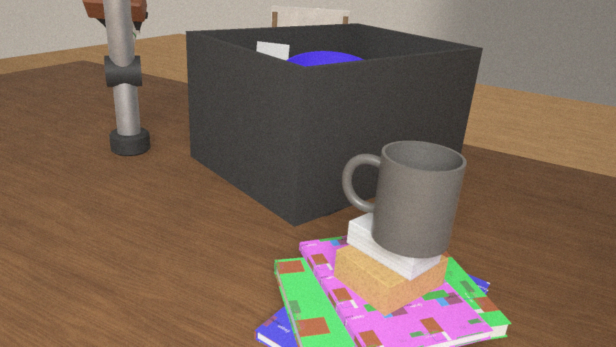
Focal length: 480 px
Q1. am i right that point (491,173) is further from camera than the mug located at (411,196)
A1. Yes

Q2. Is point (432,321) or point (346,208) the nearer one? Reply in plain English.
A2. The closer one is point (432,321).

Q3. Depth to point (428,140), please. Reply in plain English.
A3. Looks like 32.3 inches.

